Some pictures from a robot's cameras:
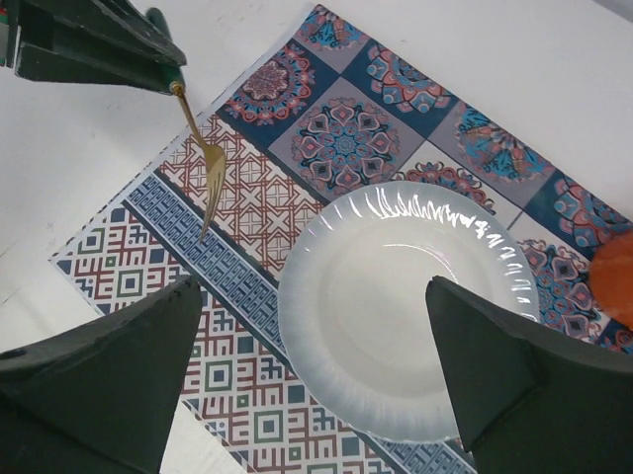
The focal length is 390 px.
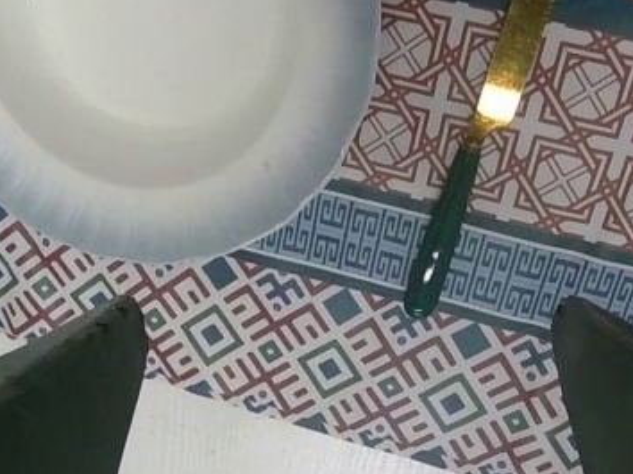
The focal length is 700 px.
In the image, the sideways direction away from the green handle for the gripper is left.
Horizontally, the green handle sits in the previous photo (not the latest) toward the left.
